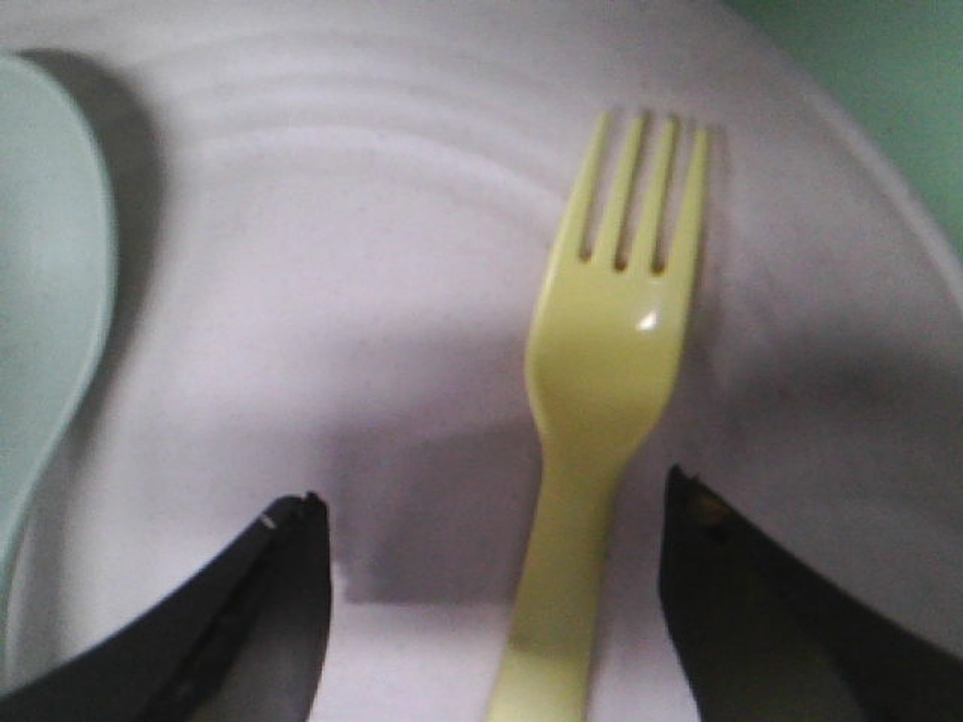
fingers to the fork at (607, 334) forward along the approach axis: 1.8cm
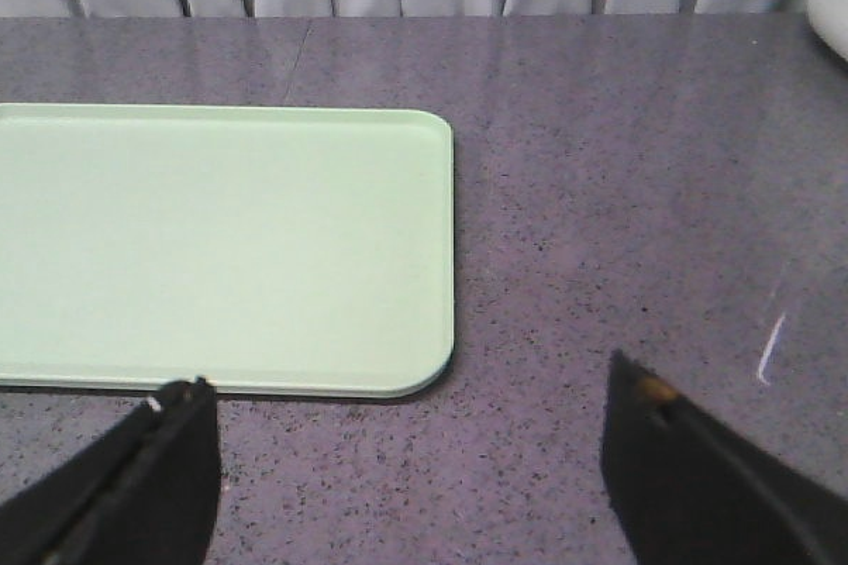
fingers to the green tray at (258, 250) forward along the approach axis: 29.0cm
